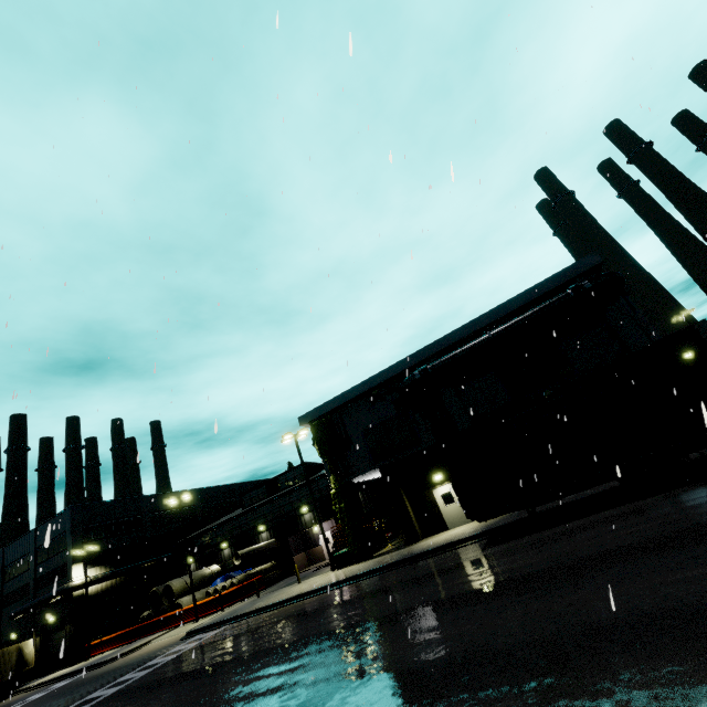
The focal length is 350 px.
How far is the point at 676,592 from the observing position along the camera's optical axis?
5.71 m

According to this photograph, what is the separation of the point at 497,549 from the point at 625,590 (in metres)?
7.42

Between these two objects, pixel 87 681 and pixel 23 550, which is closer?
pixel 87 681

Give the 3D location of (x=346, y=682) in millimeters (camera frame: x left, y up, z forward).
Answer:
(149, -6798, 7312)

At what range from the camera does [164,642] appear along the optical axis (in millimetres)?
25484

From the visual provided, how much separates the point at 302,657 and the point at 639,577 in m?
8.73

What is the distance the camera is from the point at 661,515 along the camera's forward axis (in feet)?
31.8

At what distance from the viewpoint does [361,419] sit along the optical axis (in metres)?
25.7

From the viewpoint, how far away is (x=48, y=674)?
35719 millimetres

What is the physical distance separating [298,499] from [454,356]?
25.0 metres

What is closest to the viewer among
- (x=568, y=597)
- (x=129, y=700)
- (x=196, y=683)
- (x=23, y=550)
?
(x=568, y=597)

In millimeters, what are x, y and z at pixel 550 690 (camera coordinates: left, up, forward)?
(-2589, -4430, 4641)

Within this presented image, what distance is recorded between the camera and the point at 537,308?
20.1 meters

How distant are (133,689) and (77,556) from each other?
108 feet

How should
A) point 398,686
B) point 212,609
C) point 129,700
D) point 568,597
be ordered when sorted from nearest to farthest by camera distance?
point 398,686 < point 568,597 < point 129,700 < point 212,609

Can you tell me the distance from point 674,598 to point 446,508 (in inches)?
676

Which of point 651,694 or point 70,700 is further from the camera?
point 70,700

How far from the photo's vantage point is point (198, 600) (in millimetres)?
33531

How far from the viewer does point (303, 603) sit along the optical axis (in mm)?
18344

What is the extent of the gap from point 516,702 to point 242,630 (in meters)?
17.9

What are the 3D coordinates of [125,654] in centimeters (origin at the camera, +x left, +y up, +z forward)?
(1712, -2259, 2653)

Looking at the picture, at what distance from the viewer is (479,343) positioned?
69.4ft
